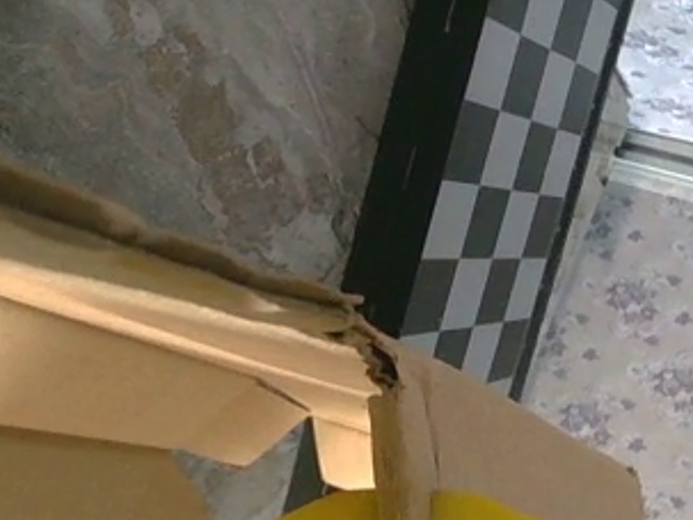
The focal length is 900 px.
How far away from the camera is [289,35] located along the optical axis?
37.0 centimetres

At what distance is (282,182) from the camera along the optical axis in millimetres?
398

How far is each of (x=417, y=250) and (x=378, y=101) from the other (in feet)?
0.246

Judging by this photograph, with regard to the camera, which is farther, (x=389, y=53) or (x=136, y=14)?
(x=389, y=53)

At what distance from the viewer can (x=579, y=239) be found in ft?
2.506

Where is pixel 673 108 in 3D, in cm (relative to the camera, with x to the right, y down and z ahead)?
(26.7, -12.4, 71.7)

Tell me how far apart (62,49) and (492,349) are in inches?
13.11

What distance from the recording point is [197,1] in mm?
325

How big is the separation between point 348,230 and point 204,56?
141mm

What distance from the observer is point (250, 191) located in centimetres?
38.2

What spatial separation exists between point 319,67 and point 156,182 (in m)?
0.097

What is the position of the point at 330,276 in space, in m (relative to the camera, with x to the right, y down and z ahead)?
(-0.008, 0.007, 0.450)

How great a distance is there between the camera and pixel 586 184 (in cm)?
70.6

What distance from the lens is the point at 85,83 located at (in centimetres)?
29.8

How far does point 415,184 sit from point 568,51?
13.8cm

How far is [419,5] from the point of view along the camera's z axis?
1.425 feet

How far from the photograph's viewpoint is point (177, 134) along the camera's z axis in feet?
1.108

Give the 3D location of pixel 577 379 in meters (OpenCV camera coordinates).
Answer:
(0.207, 0.106, 0.805)

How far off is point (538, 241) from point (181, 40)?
11.53 inches
